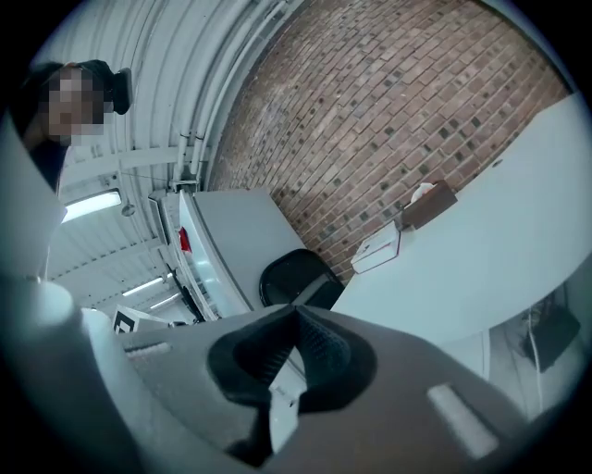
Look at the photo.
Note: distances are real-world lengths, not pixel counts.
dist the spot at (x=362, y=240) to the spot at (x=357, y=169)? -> 38cm
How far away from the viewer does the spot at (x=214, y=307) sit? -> 86cm
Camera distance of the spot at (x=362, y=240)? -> 74cm
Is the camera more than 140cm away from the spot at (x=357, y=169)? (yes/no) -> no
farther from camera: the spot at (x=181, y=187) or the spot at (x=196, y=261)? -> the spot at (x=181, y=187)
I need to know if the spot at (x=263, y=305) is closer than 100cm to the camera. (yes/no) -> yes
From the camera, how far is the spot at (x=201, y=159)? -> 136cm
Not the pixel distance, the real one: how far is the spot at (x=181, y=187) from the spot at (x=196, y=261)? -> 155cm
